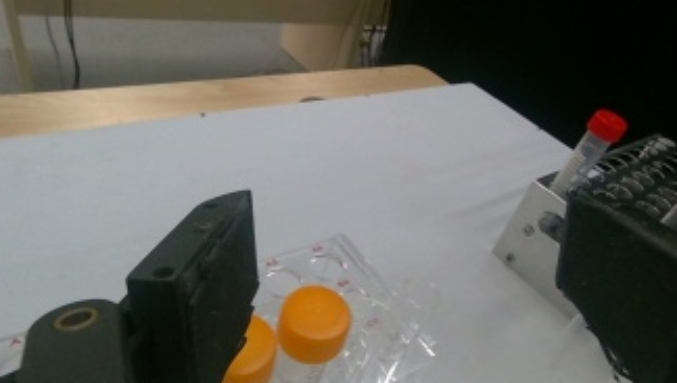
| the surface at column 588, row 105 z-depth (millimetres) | 1000 |
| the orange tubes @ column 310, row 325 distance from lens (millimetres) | 127 |
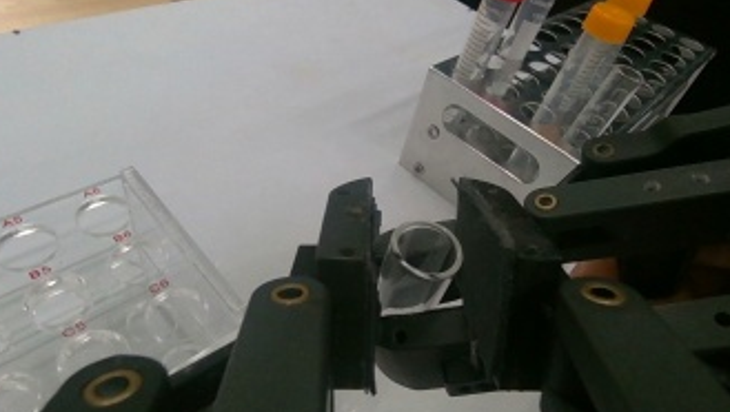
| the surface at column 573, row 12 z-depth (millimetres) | 374 |
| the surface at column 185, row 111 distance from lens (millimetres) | 317 |
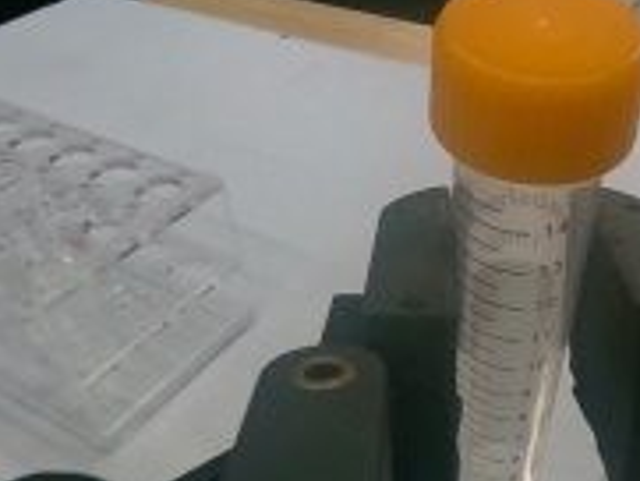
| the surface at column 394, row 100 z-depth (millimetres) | 478 |
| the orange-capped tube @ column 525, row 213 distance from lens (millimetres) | 76 |
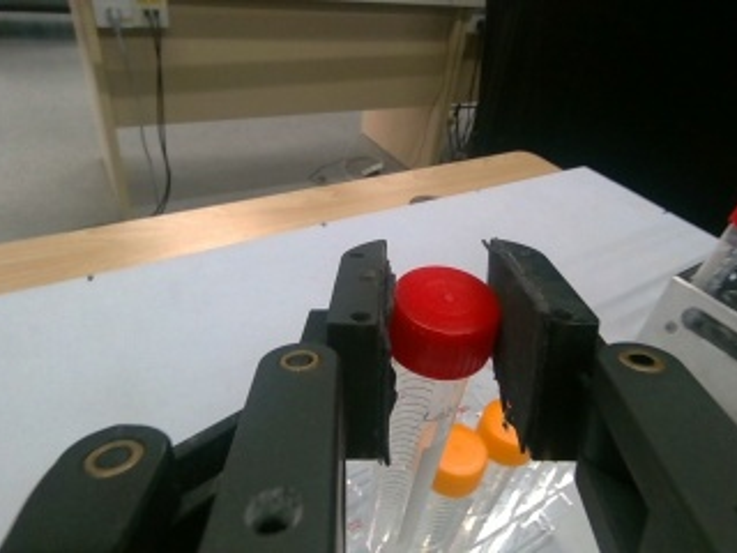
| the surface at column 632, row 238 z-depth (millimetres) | 524 |
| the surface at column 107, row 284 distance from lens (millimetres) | 382 |
